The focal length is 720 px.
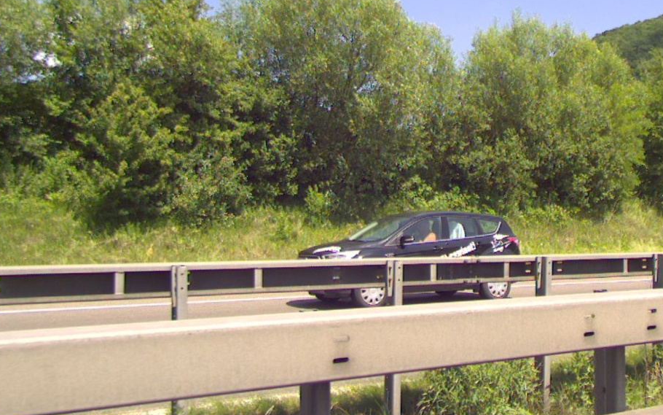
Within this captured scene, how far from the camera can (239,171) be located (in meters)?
25.9

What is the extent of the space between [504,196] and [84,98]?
1807 cm

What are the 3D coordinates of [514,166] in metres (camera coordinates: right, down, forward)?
(8.66, -1.86, 33.29)

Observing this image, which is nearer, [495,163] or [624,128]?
[495,163]

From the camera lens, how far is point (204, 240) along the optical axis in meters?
23.8

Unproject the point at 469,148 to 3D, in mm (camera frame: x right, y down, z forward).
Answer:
(6106, -2480, 31150)

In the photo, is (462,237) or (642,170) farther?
(642,170)

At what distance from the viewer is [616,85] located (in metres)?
38.2

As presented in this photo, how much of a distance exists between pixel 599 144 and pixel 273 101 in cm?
1654

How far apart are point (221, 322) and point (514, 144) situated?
24.0 metres

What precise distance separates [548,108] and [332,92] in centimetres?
1098

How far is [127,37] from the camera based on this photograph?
25.5 m

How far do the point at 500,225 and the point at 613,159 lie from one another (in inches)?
928

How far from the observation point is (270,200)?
88.4 feet

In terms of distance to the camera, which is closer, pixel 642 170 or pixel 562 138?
pixel 562 138

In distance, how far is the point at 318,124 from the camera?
28.0 m

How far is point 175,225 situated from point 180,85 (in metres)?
5.10

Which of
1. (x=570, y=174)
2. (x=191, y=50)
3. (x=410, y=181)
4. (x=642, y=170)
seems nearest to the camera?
(x=191, y=50)

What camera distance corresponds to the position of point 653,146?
127ft

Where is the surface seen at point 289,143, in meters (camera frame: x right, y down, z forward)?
(-1.50, -2.27, 26.63)

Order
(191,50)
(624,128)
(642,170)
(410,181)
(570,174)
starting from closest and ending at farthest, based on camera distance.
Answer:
1. (191,50)
2. (410,181)
3. (570,174)
4. (624,128)
5. (642,170)

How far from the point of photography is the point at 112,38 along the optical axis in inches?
961

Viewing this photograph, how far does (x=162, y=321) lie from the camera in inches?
395
